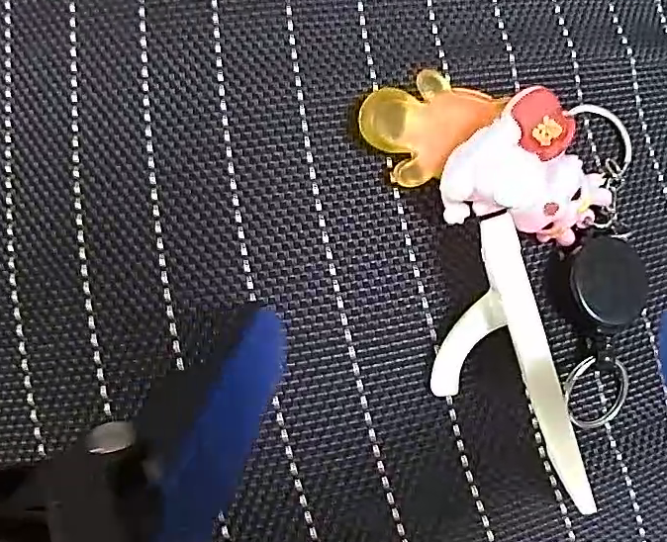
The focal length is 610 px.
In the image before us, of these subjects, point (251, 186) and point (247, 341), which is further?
point (251, 186)

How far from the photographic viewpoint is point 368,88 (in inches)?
6.01

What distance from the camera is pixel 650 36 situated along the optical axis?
0.539 ft

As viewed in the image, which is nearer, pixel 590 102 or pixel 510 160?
pixel 510 160

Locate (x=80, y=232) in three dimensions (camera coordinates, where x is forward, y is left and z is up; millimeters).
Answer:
(140, 62, 7)

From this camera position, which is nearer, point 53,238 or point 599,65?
point 53,238

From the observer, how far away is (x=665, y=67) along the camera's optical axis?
0.536 ft

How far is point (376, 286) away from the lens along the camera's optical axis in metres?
0.146

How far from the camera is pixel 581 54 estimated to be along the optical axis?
6.30 inches

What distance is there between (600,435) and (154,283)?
11.6cm

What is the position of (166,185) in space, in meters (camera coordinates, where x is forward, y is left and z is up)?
(0.144, 0.041, 0.019)

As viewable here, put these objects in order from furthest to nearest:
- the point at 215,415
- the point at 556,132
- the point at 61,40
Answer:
the point at 61,40 > the point at 556,132 > the point at 215,415

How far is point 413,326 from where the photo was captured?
0.145m

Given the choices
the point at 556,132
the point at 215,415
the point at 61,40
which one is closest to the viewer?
the point at 215,415

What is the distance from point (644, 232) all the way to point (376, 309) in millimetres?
79

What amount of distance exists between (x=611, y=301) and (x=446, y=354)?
0.045m

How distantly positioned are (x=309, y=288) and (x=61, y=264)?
2.40 inches

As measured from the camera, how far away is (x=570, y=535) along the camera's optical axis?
138 millimetres

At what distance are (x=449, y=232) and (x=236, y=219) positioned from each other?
0.173 ft

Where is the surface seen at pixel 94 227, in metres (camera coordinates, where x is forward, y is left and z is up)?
(0.140, 0.059, 0.008)

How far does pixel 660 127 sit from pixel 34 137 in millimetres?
179

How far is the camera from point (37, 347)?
0.135m

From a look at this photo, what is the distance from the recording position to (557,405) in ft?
0.424
